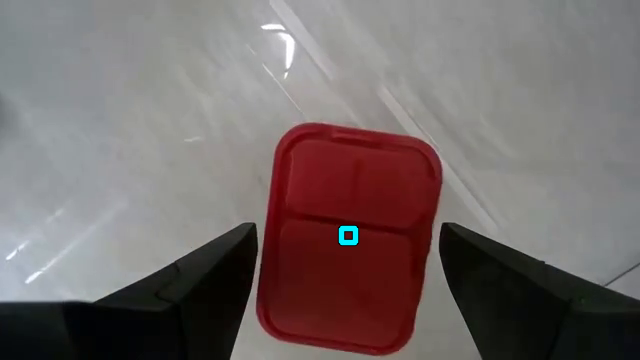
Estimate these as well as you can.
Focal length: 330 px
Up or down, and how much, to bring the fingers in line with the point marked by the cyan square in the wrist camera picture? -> Up 0.9 centimetres
